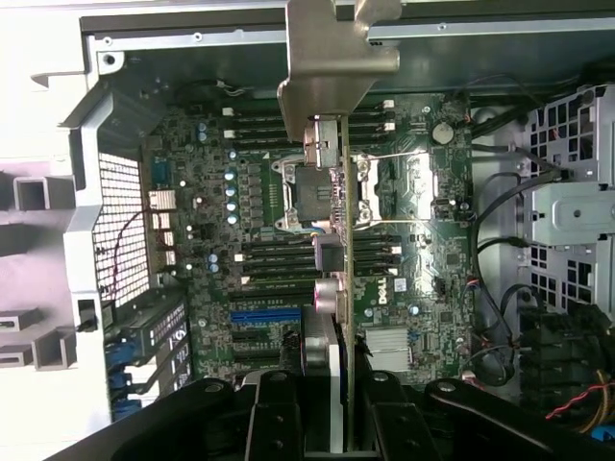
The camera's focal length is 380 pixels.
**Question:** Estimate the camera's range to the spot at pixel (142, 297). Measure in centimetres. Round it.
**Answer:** 31 centimetres

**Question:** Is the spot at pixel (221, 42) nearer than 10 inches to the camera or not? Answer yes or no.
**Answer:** yes

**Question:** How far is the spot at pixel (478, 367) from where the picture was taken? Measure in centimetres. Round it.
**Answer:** 38 centimetres

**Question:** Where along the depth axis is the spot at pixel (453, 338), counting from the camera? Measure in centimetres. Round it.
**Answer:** 38 centimetres

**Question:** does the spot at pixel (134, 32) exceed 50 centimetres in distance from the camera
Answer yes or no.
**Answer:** no

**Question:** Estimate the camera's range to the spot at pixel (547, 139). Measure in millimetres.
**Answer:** 347 millimetres

